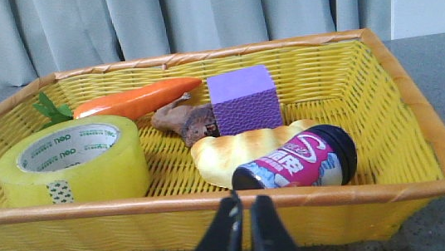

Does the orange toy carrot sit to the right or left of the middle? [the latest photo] Left.
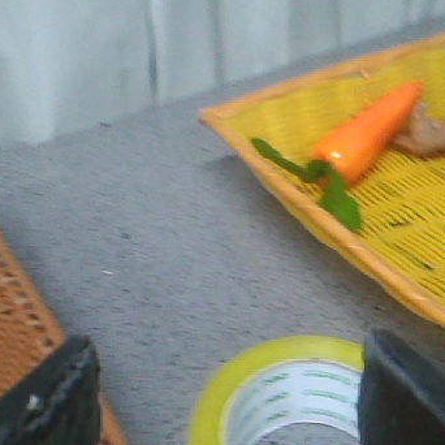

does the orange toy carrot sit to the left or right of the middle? Right.
